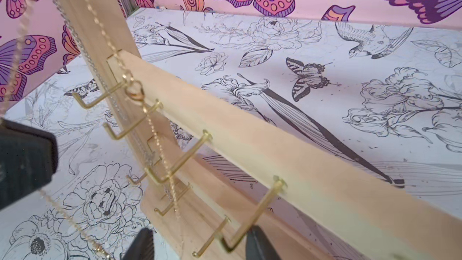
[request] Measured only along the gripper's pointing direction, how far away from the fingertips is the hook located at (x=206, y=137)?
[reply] Ignoring sideways offset, the hook located at (x=206, y=137) is ahead of the fingertips along the gripper's pointing direction by 4.6 centimeters.
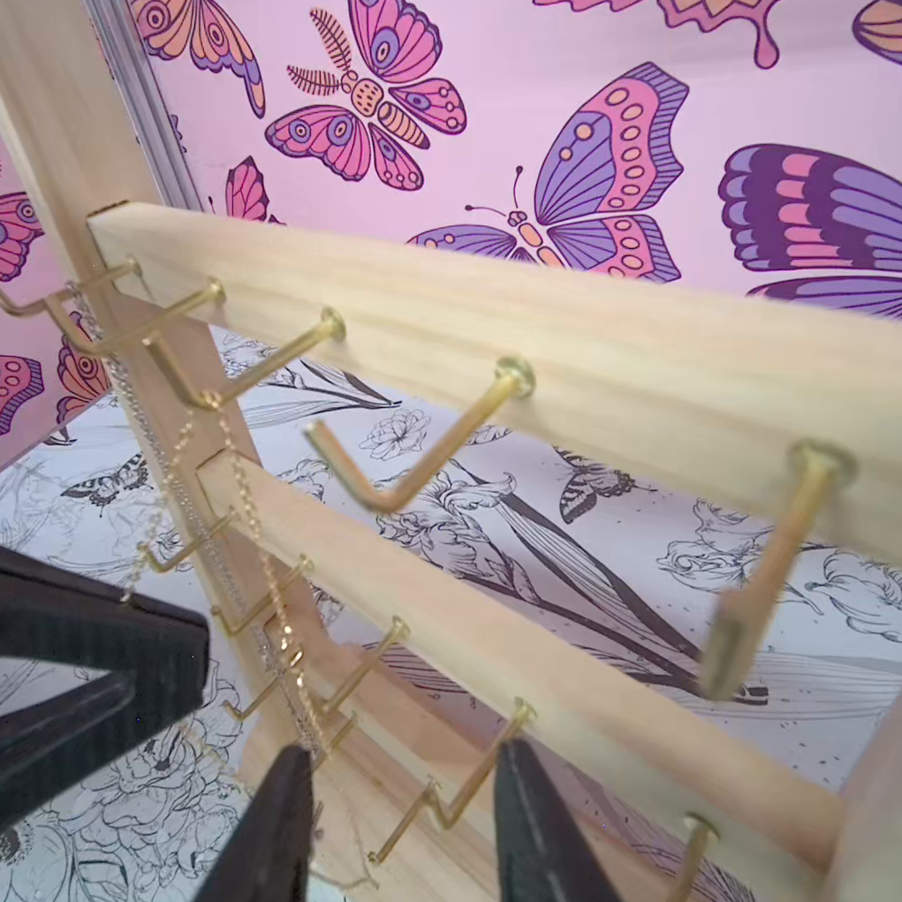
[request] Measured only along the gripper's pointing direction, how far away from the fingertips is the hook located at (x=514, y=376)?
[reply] Ignoring sideways offset, the hook located at (x=514, y=376) is ahead of the fingertips along the gripper's pointing direction by 2.3 centimeters.
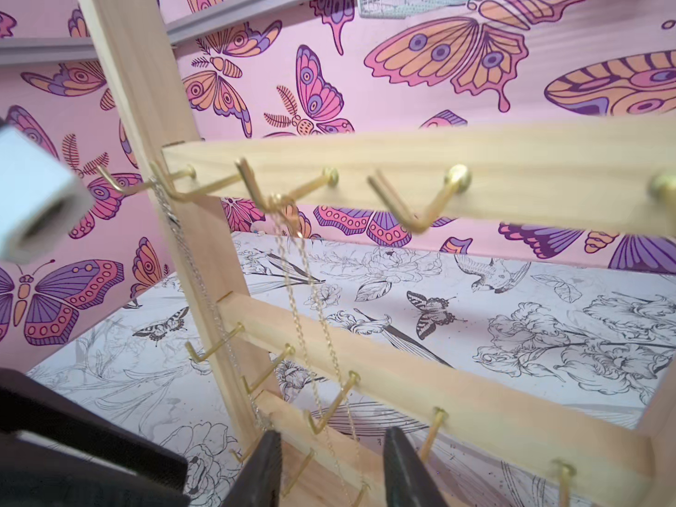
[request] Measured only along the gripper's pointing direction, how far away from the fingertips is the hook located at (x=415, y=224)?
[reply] Ignoring sideways offset, the hook located at (x=415, y=224) is ahead of the fingertips along the gripper's pointing direction by 1.8 centimeters.
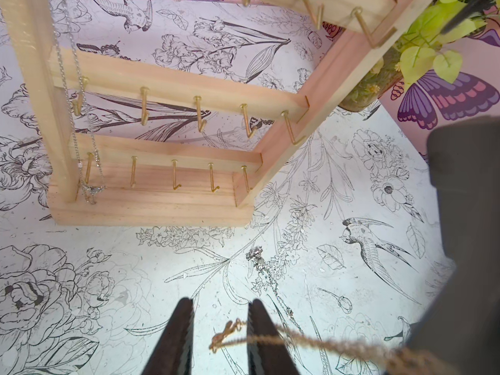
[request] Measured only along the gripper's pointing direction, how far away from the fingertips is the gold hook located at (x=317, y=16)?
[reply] Ignoring sideways offset, the gold hook located at (x=317, y=16) is ahead of the fingertips along the gripper's pointing direction by 11.3 centimeters.
